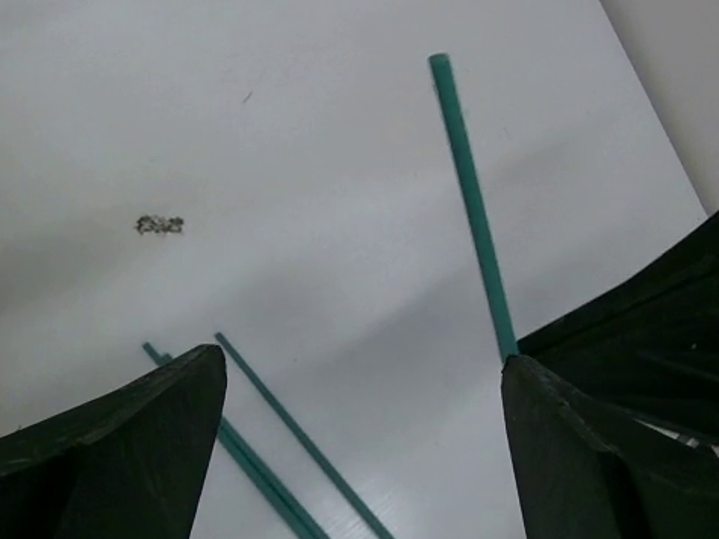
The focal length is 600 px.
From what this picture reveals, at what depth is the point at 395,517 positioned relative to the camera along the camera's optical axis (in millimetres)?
404

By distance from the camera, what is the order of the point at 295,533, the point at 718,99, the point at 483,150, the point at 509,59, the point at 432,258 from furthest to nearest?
1. the point at 718,99
2. the point at 509,59
3. the point at 483,150
4. the point at 432,258
5. the point at 295,533

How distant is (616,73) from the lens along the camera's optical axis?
25.24 inches

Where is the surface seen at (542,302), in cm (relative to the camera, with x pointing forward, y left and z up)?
(51.4, -16.1, -2.9)

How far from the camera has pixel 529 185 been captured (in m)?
0.539

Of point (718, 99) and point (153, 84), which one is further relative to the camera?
point (718, 99)

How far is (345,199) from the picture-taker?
1.460 ft

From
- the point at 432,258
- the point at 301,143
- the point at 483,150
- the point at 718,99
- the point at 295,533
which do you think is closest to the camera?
the point at 295,533

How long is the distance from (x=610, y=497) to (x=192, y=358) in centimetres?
9.3

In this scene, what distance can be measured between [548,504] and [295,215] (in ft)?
1.116

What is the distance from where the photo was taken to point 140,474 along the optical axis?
0.330ft

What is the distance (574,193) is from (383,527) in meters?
0.355

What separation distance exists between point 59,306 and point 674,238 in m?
0.585

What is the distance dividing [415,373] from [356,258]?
0.314 feet

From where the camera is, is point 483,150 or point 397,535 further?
point 483,150

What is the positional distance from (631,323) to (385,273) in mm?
288

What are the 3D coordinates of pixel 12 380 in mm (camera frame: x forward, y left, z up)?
(322, 185, -60)

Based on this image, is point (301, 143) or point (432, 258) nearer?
point (301, 143)

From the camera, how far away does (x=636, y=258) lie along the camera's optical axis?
1.929 feet

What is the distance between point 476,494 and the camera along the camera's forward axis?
1.437 ft

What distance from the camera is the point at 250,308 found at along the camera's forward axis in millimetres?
392

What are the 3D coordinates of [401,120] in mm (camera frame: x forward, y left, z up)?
(487, -35, 120)

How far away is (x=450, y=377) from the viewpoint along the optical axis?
1.481 feet
